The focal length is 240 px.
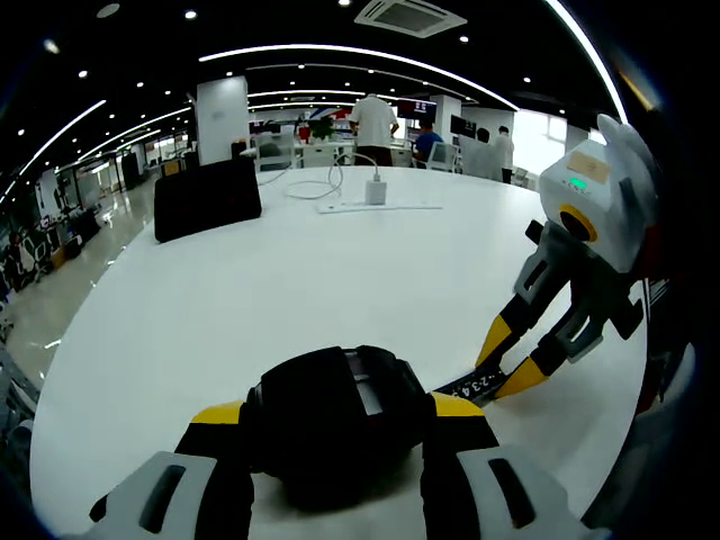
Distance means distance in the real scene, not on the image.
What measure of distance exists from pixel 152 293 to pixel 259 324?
18.1cm

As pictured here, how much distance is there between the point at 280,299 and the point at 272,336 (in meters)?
0.05

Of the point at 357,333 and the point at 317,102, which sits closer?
the point at 357,333

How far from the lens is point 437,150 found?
263.5 centimetres

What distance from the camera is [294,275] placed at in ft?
0.93

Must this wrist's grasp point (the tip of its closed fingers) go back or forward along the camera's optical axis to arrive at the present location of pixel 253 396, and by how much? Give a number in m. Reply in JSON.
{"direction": "back", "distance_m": 0.026}

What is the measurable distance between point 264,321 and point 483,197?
0.81m

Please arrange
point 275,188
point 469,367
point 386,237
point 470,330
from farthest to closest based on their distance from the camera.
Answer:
point 275,188
point 386,237
point 470,330
point 469,367

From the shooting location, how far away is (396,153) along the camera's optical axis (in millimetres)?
3116

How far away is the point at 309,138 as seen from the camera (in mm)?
3048

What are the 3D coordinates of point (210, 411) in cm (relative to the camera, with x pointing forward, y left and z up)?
(8.1, 5.7, -5.4)

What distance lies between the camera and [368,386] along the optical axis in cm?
8.2

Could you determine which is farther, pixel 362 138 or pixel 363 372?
pixel 362 138

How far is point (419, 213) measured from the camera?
0.48 meters

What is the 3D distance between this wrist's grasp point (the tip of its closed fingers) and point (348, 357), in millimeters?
40

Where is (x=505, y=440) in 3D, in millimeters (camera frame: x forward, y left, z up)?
(119, -119, -115)

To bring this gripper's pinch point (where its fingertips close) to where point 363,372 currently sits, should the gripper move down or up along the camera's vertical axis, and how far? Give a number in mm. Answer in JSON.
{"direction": "up", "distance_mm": 26}

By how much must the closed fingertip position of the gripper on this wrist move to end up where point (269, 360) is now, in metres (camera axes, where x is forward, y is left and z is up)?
(0.068, 0.065, -0.004)

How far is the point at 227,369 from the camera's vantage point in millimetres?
172

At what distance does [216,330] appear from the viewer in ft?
0.67

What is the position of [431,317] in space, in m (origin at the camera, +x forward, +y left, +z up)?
(0.227, -0.086, -0.033)

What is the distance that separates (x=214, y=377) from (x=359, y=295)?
0.16 metres

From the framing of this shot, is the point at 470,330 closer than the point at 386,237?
Yes

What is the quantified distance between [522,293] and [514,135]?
21.784ft

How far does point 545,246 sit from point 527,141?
638.5 cm

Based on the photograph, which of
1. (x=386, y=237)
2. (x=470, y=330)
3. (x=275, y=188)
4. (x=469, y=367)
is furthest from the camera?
(x=275, y=188)

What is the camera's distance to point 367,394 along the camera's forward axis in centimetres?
8.0
